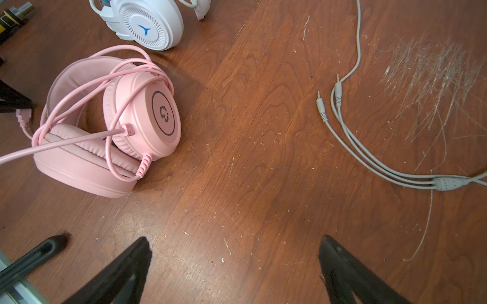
> To slide the white headphones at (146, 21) toward the centre of the photo, which side of it should I push, right or left?
left
> After exchanging the positions of the white headphones and the all-pink over-ear headset, would the camera see the all-pink over-ear headset as the nearer of the two?
no
> Quick one, camera's view: which side of the white headphones is closer to the gripper, right or left?
right
> Towing the white headphones and the all-pink over-ear headset away from the lens together, is the all-pink over-ear headset the trailing one?
yes
> Seen from the camera, to align the gripper with the all-pink over-ear headset, should I move the all-pink over-ear headset left or right?
right
